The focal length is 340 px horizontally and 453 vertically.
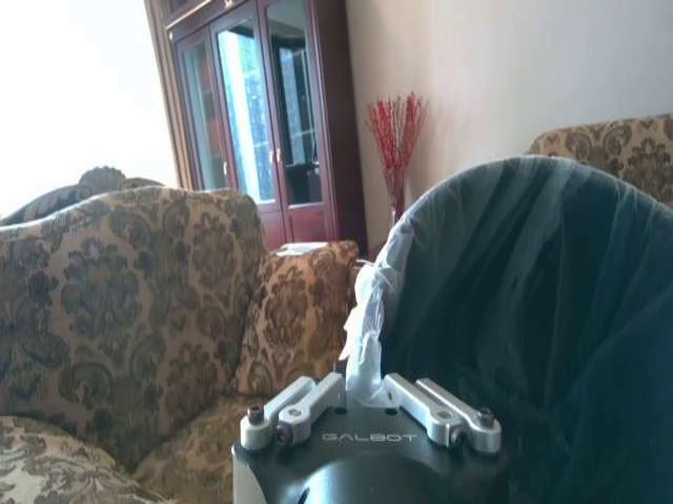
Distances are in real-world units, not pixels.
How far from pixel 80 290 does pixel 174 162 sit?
94.70 inches

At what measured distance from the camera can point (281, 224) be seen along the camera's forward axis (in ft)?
8.468

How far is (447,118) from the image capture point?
2.231m

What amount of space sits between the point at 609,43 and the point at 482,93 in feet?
2.051

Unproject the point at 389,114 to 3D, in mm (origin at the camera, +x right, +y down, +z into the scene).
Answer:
(328, -688, 2243)

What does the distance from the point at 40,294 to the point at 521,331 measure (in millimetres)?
1005

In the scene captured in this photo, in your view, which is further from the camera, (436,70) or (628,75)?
(436,70)

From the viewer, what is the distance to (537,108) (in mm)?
1960

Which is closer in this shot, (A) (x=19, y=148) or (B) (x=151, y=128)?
(A) (x=19, y=148)

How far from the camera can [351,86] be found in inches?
98.25

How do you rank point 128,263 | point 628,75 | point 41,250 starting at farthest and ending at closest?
point 628,75 → point 128,263 → point 41,250

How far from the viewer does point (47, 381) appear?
0.784 metres

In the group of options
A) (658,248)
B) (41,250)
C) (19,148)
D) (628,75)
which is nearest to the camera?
(658,248)

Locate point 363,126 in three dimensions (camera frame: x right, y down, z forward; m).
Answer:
(0.177, -0.716, 2.549)

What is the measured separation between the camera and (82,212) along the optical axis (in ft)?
3.095

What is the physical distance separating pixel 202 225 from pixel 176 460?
0.570m

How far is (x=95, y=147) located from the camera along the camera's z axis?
2.541 m

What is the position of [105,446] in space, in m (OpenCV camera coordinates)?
(-0.591, 0.366, 0.859)

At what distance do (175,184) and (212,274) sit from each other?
2.146 metres

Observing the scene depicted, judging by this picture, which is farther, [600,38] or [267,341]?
[600,38]

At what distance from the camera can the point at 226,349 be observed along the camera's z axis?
1169 millimetres

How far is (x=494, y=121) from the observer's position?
2.086 metres

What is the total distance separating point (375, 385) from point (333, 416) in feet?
0.086
